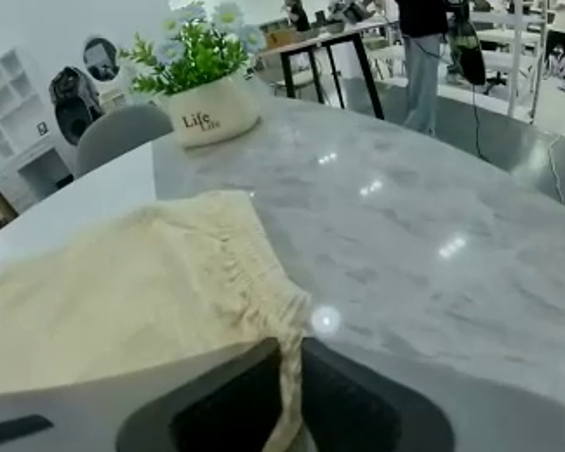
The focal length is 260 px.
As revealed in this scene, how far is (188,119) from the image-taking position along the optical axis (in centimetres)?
32.3

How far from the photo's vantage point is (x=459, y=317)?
0.110 meters

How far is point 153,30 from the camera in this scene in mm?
2706

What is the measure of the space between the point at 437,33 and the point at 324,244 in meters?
1.550

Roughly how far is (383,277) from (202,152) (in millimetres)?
286

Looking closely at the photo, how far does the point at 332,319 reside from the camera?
0.413 ft

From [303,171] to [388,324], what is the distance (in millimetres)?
156

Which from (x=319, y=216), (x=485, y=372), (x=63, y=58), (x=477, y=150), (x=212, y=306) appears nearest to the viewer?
(x=485, y=372)

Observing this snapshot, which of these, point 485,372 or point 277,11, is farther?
point 277,11

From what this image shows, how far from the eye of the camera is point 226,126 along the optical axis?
329 mm

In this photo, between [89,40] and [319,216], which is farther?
[89,40]

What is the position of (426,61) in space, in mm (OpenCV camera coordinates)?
(797, -901, 1179)

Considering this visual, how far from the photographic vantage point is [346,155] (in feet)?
0.776

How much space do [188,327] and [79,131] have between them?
275.2cm

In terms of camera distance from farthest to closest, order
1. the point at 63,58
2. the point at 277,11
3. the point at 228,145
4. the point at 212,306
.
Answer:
the point at 277,11 → the point at 63,58 → the point at 228,145 → the point at 212,306

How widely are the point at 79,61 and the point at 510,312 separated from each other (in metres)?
4.138

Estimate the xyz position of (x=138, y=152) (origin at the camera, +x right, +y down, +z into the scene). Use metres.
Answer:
(-0.263, -0.132, 0.433)

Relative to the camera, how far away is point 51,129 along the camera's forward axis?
264.6 cm

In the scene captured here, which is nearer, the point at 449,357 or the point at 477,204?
the point at 449,357

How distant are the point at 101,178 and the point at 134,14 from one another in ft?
12.133

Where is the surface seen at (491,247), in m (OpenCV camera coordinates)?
(0.122, 0.014, 0.129)

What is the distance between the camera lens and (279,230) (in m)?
0.184

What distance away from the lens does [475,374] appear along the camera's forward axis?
90 mm
